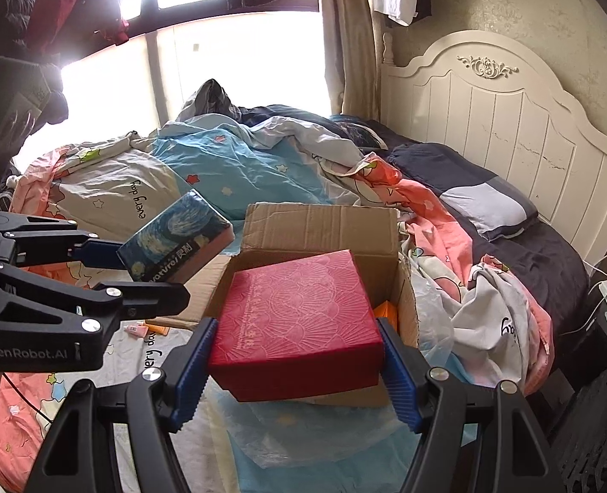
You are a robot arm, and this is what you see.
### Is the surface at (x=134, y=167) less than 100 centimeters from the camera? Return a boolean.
true

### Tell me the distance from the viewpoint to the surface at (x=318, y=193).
I'd estimate 69.2 centimeters.

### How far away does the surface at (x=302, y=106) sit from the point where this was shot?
Around 136.5 centimeters.

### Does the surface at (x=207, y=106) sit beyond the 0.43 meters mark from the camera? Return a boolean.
true

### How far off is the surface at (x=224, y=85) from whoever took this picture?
118.5 centimeters, roughly.

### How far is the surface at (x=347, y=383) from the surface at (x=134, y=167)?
76.1 centimeters or so.

